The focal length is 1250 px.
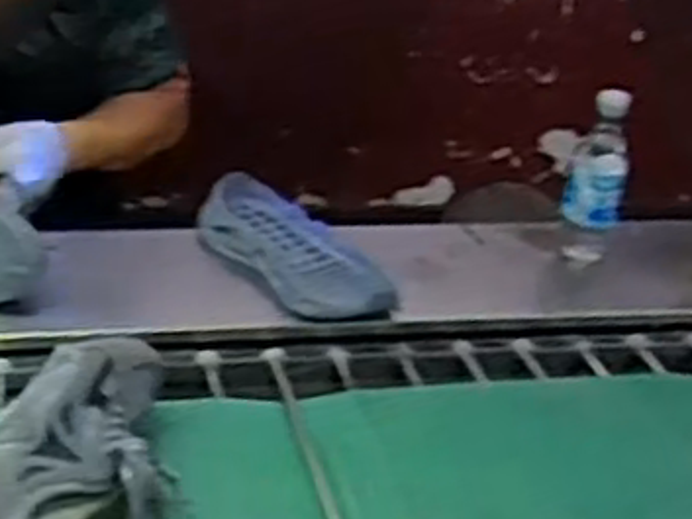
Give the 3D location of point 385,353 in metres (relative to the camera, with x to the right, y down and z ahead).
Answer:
(0.042, 0.101, 1.346)

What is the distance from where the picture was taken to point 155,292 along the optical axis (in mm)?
1419

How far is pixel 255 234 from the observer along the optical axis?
4.627 feet

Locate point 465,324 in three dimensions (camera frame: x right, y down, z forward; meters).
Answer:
(0.134, 0.073, 1.414)

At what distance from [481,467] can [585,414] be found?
17.1 cm

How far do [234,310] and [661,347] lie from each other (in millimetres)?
484

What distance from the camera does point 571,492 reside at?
3.981 feet

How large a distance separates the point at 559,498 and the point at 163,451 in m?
0.377

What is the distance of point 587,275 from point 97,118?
649 mm

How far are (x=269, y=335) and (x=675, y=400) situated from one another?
0.446 meters

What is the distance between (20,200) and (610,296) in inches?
29.43

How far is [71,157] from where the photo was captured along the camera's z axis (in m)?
1.565

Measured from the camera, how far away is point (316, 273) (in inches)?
54.74

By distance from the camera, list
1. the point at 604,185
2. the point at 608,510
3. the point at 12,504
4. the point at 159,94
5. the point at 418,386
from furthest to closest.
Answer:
the point at 159,94 > the point at 604,185 > the point at 418,386 > the point at 608,510 > the point at 12,504

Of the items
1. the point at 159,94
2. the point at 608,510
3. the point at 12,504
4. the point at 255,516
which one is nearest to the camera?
the point at 12,504

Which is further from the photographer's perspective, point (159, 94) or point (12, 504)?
point (159, 94)

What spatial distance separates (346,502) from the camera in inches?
43.69

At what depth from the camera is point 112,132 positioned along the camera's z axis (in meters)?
1.614

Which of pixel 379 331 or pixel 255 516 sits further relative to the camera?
pixel 379 331

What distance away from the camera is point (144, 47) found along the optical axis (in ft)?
5.326

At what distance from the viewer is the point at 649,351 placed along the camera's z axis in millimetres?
1425

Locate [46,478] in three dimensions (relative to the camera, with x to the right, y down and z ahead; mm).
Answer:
(-236, 173, 978)

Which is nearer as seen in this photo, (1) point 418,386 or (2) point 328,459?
(2) point 328,459
